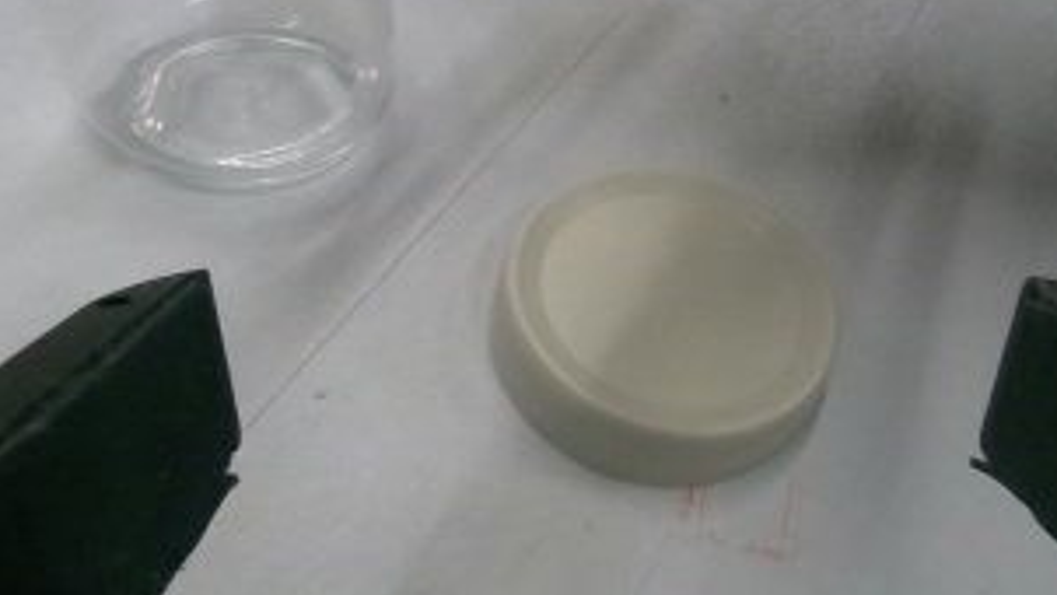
Would a 10 centimetres slot accommodate the cream round lid widthwise? -> yes
What's the depth of the cream round lid in this frame? A rough figure will do. -> approx. 17 centimetres
